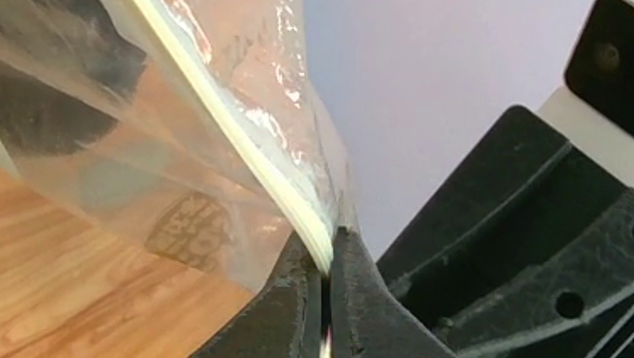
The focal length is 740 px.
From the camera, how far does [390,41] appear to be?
0.74 meters

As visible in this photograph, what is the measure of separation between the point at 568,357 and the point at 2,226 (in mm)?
202

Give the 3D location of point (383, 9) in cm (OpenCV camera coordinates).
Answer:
(6.7, -17.1, 73.3)

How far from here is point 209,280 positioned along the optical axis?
46.2 centimetres

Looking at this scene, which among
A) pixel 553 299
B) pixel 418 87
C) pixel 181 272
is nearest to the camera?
pixel 553 299

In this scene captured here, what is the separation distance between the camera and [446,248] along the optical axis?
0.672ft

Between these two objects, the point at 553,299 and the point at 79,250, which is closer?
the point at 553,299

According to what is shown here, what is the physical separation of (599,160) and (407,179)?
52.7 centimetres

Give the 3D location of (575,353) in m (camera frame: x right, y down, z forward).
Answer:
(0.072, 0.049, 0.204)

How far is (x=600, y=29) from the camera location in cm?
23.0

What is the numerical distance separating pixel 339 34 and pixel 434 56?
99mm

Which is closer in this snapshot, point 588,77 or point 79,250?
point 588,77

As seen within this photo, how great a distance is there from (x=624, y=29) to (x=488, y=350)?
0.359 ft

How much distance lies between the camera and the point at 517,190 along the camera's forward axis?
214 millimetres

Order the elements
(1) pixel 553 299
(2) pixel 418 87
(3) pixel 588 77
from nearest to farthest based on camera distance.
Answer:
1. (1) pixel 553 299
2. (3) pixel 588 77
3. (2) pixel 418 87

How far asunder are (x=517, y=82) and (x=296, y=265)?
2.089ft

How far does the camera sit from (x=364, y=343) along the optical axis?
9.0 centimetres

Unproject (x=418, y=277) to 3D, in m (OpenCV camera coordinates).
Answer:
(0.028, 0.027, 0.200)

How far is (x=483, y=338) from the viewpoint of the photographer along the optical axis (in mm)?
184

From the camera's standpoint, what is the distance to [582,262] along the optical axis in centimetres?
19.7

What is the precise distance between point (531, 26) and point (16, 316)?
0.57 metres

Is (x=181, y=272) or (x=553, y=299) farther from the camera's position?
(x=181, y=272)

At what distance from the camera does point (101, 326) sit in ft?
1.11
